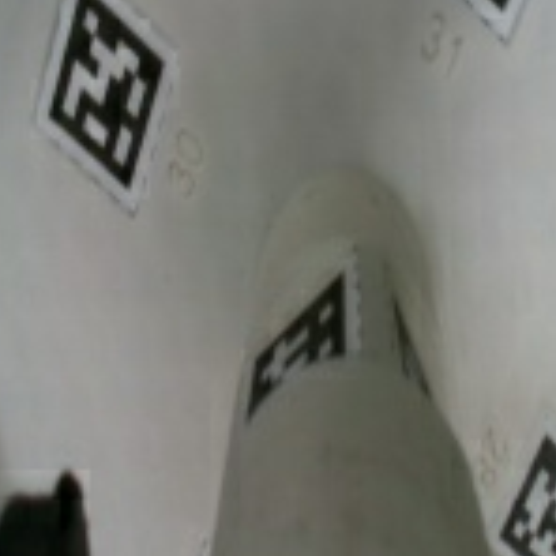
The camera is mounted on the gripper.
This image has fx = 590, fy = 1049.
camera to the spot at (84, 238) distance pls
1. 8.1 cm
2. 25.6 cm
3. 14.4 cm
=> 3. 14.4 cm
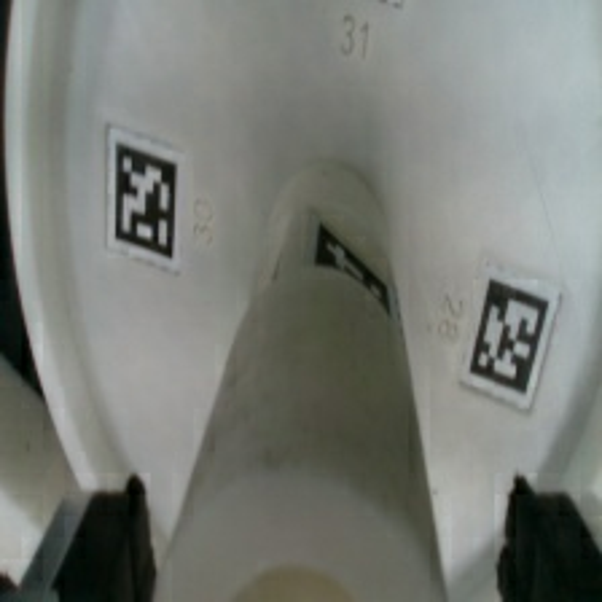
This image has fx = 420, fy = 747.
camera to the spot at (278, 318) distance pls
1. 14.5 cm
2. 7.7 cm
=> 2. 7.7 cm
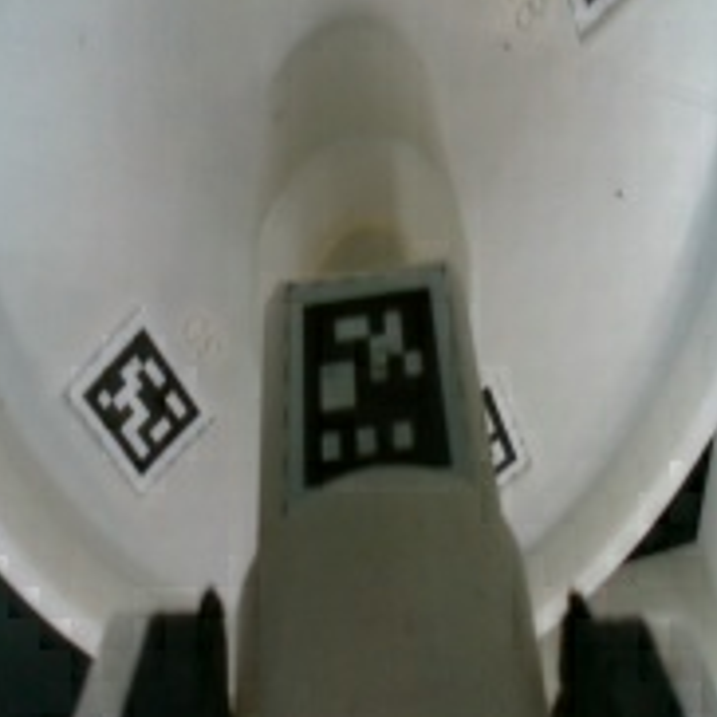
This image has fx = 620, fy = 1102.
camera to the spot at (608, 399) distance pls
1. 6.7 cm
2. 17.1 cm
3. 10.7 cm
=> 2. 17.1 cm
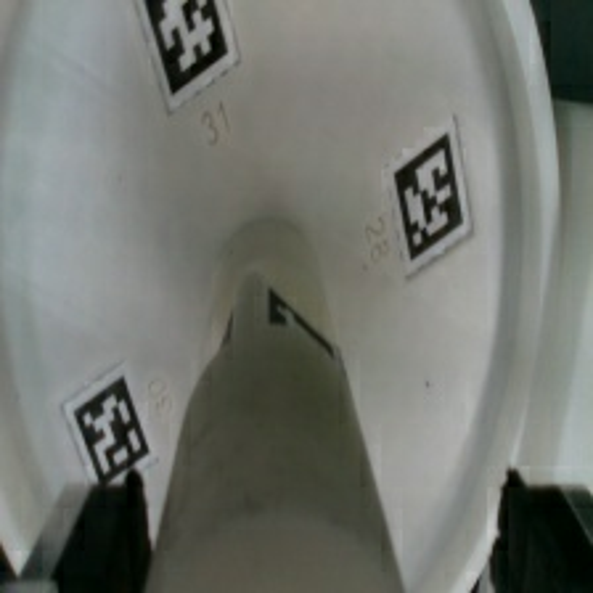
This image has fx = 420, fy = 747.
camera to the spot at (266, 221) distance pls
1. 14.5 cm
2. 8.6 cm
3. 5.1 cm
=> 1. 14.5 cm
